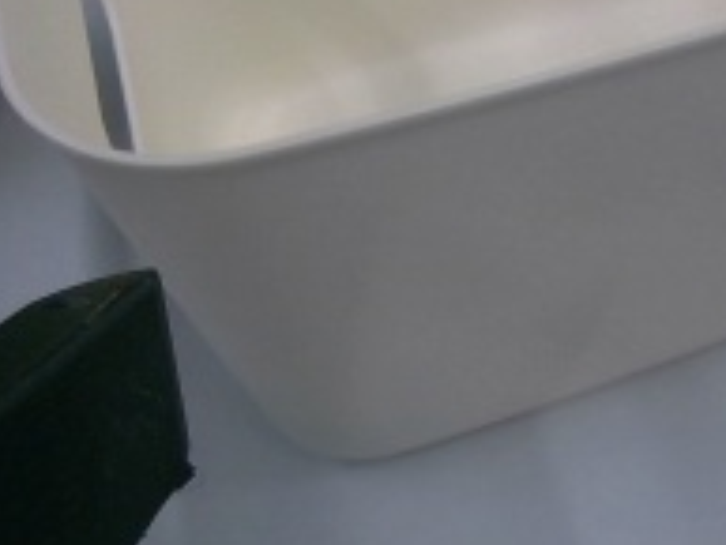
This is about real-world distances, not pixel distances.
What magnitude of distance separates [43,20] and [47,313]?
11.4cm

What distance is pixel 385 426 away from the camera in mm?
222

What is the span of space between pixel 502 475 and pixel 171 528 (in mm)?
99

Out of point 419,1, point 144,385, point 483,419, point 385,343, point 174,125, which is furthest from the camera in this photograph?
point 419,1

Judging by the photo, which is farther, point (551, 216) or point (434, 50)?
point (434, 50)

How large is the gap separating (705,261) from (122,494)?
0.153 metres

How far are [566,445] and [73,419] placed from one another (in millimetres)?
191

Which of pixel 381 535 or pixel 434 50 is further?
pixel 434 50

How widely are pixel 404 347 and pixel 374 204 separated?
2.12 inches

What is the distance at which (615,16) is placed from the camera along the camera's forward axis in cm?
33.4

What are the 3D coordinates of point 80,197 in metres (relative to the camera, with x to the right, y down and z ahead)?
(-0.103, -0.028, 0.335)

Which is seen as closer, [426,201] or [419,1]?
[426,201]

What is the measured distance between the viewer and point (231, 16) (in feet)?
0.993

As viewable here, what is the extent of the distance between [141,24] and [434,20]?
0.115m

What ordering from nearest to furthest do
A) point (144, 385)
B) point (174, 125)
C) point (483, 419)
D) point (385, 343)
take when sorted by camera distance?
point (144, 385) < point (385, 343) < point (483, 419) < point (174, 125)

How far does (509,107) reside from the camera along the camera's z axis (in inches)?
4.97

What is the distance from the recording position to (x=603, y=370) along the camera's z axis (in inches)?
9.03

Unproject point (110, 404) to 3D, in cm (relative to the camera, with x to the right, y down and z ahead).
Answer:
(-2.3, 1.2, 8.2)

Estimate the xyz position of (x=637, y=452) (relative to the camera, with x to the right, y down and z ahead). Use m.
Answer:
(0.083, 0.055, 0.236)

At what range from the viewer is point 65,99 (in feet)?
0.552

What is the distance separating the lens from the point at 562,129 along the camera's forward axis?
0.440 feet

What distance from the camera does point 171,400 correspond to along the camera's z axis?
92mm

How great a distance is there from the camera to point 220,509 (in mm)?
253
